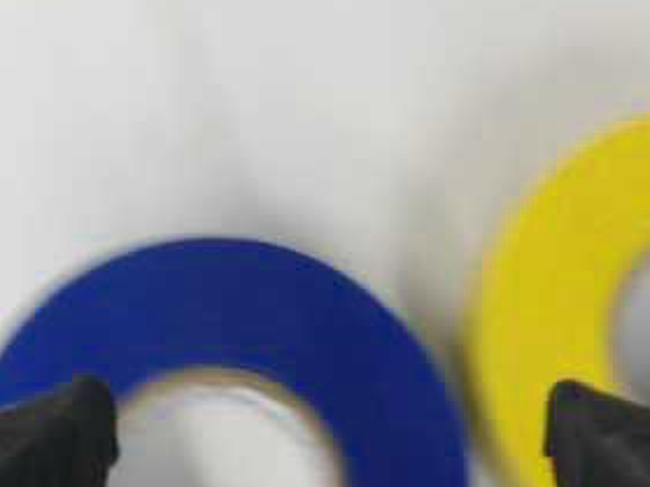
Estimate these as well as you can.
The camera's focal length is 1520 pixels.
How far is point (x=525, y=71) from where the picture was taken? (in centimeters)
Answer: About 25.0 centimeters.
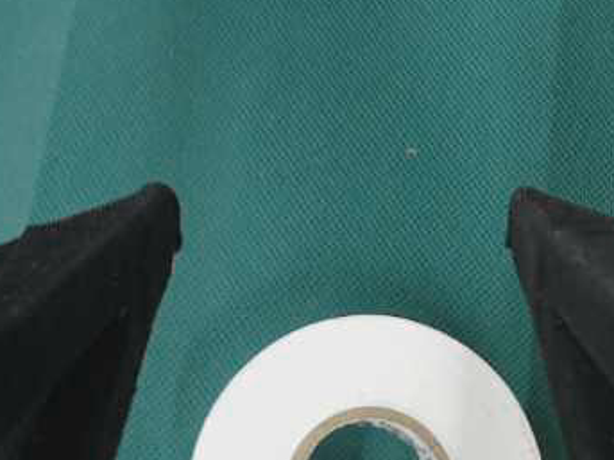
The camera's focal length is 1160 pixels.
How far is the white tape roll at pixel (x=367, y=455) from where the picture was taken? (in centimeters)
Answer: About 26.6 centimeters.
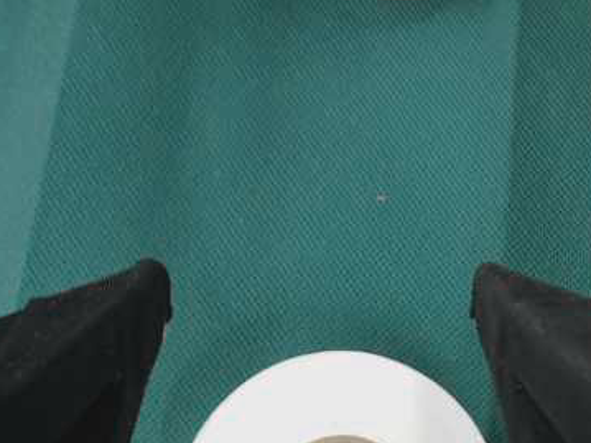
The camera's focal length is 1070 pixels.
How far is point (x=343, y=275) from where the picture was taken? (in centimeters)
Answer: About 27.3 centimeters.
